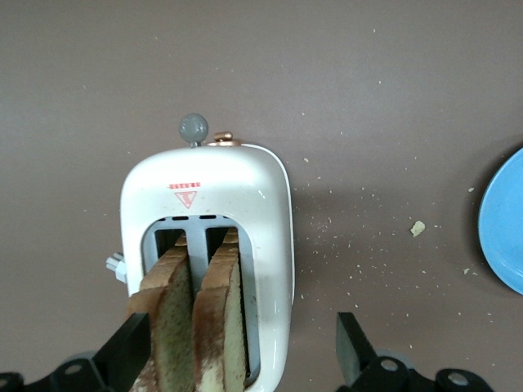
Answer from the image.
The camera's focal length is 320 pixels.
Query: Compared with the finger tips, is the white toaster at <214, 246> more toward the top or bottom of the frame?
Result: top
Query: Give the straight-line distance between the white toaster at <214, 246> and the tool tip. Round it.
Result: 10 centimetres
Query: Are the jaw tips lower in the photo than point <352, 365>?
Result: no
